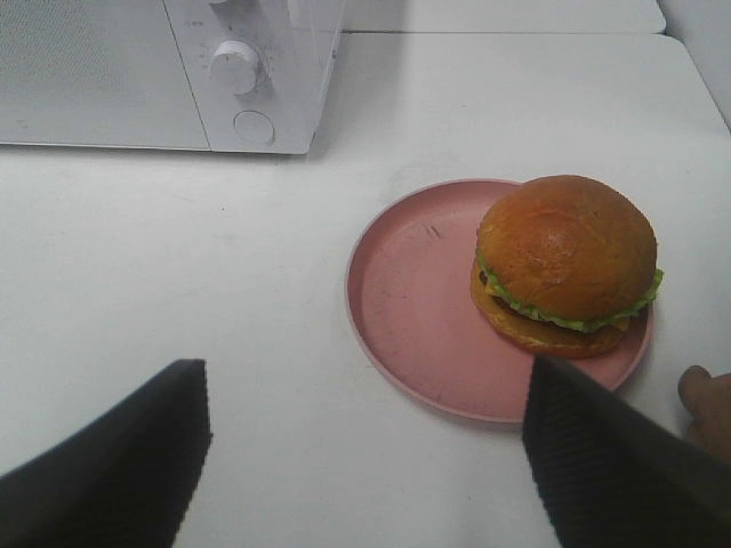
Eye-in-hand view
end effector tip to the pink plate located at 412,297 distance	319 mm
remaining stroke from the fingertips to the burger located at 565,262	203 mm
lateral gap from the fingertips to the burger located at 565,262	right: 120 mm
